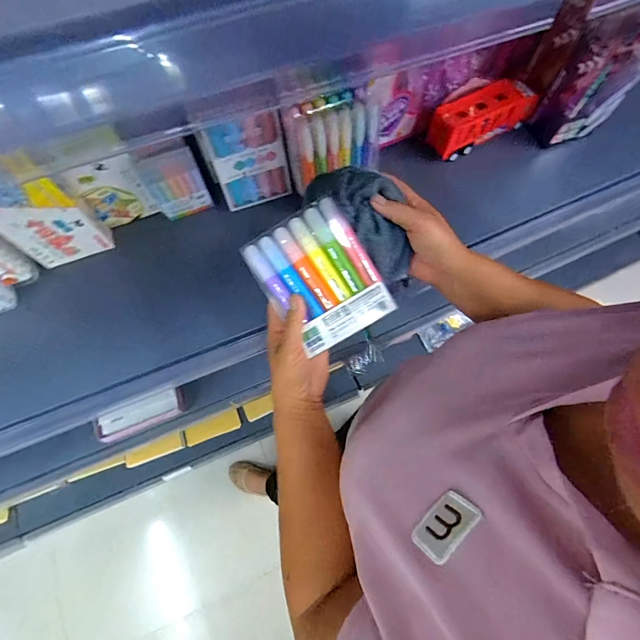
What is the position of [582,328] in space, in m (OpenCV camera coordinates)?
(0.217, 0.007, 0.291)

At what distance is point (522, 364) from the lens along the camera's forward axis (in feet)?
0.946

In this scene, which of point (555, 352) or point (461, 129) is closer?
point (555, 352)

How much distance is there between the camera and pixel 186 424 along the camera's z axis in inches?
32.68

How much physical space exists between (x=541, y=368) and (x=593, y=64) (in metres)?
0.507

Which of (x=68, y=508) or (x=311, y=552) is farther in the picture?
(x=68, y=508)

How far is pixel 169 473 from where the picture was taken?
1.191 meters

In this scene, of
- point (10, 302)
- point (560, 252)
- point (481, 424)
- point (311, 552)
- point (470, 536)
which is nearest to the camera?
point (470, 536)

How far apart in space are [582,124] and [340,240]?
516mm

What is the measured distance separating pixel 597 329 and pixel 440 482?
0.175 m

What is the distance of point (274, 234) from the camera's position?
403mm

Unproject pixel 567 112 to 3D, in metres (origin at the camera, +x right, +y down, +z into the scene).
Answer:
(0.409, -0.343, 0.582)

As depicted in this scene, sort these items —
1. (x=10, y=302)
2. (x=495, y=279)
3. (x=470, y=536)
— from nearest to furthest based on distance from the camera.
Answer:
(x=470, y=536) < (x=495, y=279) < (x=10, y=302)

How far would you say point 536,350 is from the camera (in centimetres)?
29.4

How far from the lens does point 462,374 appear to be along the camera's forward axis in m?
0.325

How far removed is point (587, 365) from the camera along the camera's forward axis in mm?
251

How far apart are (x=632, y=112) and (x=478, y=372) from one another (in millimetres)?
610

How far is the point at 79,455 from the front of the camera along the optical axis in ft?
2.528

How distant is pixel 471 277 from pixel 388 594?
1.027 feet

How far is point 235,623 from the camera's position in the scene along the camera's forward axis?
1260 millimetres

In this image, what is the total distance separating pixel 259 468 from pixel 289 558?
1016 mm

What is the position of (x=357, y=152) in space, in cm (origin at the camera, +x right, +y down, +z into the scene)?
(5.6, -24.8, 52.3)

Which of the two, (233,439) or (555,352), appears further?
(233,439)
